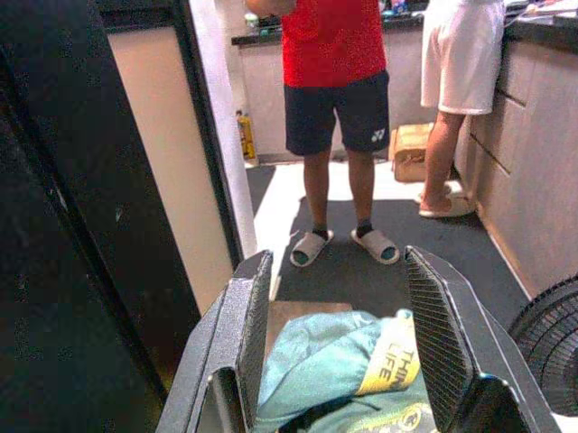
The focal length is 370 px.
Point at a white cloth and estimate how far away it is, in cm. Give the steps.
Position in the image: (462, 29)
Opposite edges: (423, 53), (501, 58)
Size in pixels = sqrt((501 - 423)**2 + (58 - 53)**2) = 78 px
Actual size ~ 27.4 cm
Distance from the camera = focal length * actual size / size in pixels = 370 * 27.4 / 78 = 130.0 cm
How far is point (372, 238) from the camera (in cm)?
145.6
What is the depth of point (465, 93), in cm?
140.6
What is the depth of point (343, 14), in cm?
104.3
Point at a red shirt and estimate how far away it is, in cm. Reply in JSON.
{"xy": [331, 36], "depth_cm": 107.5}
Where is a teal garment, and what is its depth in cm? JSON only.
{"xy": [320, 356], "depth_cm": 27.9}
